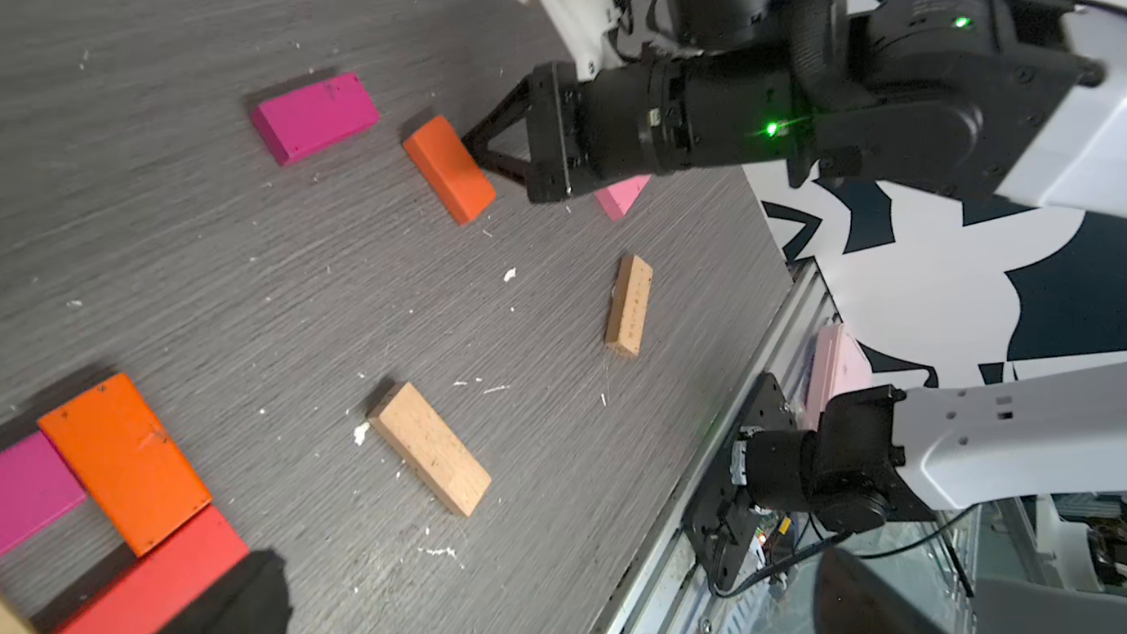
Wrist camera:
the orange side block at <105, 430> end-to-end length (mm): 59
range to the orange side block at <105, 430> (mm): 206
